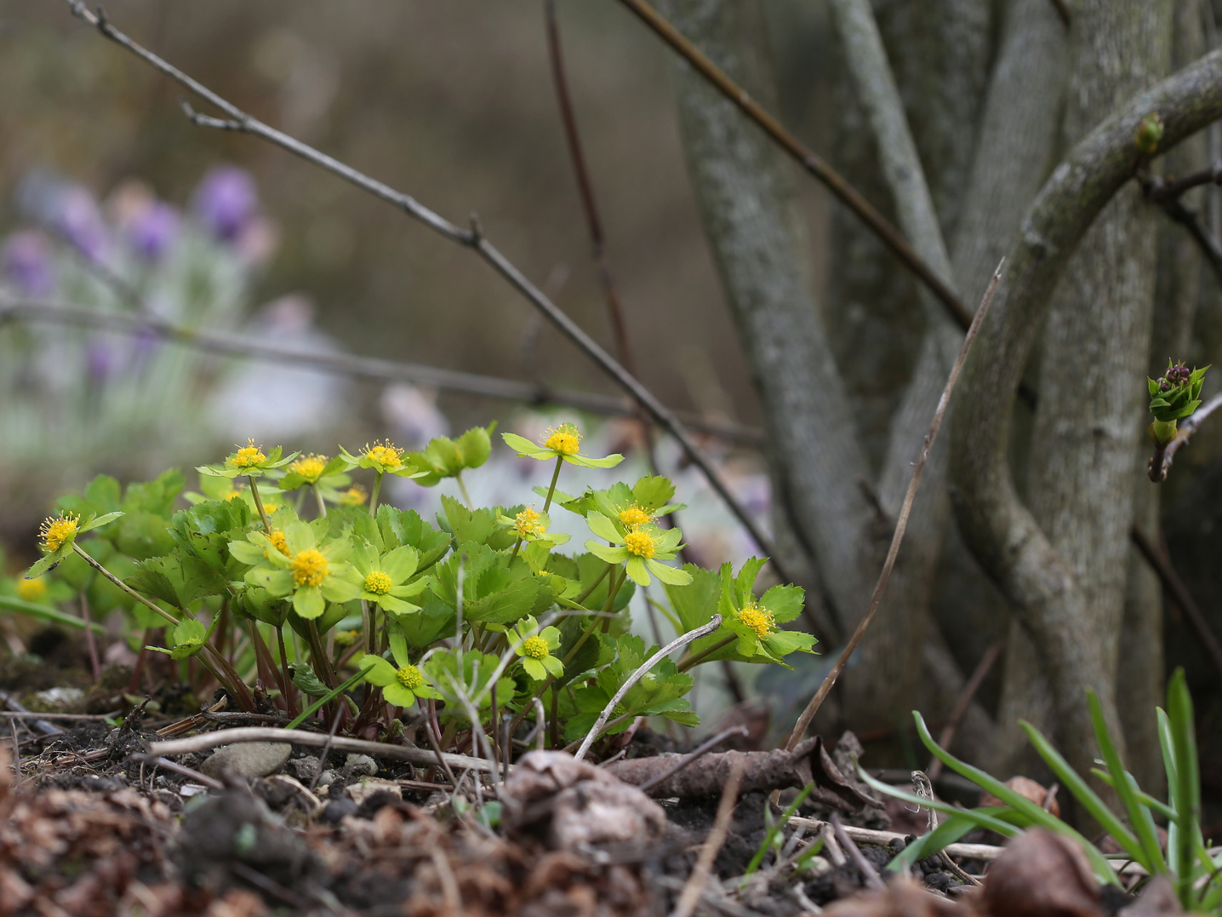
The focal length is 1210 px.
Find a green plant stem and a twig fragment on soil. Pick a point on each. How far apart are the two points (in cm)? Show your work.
Green plant stem: at (202, 653), depth ~ 46.6 cm
Twig fragment on soil: at (900, 515), depth ~ 47.9 cm
Difference in the image plane ~ 27.8 cm
Depth difference = 47.9 - 46.6 = 1.3 cm
Straight-line distance = sqrt(difference in the image plane**2 + depth difference**2) = sqrt(27.8**2 + 1.3**2) = 27.8 cm
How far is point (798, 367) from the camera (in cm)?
67.1
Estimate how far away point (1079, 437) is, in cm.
57.1
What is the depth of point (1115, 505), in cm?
56.8
